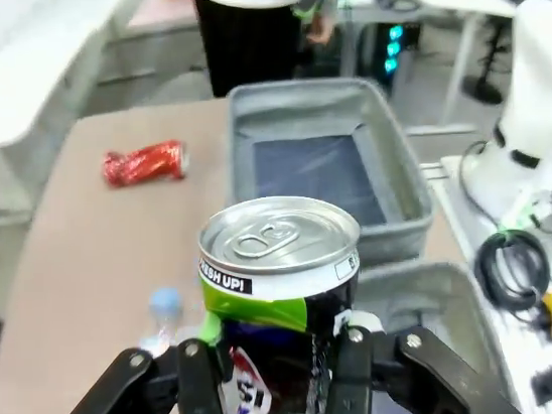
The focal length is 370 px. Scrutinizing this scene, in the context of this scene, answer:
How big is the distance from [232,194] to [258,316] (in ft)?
0.96

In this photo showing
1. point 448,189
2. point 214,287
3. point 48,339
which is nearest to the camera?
point 214,287

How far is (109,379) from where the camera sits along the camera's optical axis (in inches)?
3.46

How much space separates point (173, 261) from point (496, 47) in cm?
256.7

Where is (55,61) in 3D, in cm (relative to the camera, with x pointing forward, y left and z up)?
(88.1, 64.6, 43.0)

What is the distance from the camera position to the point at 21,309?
1.227 feet

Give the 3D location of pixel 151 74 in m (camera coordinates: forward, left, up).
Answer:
(2.495, 0.922, 0.995)

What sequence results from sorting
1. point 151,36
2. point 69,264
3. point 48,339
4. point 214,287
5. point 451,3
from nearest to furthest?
point 214,287 → point 48,339 → point 69,264 → point 451,3 → point 151,36

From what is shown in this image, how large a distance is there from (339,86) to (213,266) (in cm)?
48.6

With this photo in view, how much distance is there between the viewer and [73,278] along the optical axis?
40.8 centimetres

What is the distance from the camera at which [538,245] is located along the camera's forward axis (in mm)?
542

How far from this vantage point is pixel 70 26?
1095 millimetres

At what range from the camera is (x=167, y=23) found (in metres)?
1.28

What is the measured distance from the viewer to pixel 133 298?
1.290ft

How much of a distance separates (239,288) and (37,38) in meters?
1.44

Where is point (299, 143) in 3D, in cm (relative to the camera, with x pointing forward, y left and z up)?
(55.3, -3.7, 9.7)

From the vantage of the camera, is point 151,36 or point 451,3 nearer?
point 451,3

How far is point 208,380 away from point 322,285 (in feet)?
0.14

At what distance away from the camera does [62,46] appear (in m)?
0.95

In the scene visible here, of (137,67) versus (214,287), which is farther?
(137,67)

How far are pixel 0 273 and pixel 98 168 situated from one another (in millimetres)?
1390

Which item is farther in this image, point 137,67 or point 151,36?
point 151,36

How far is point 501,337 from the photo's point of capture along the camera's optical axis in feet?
1.56
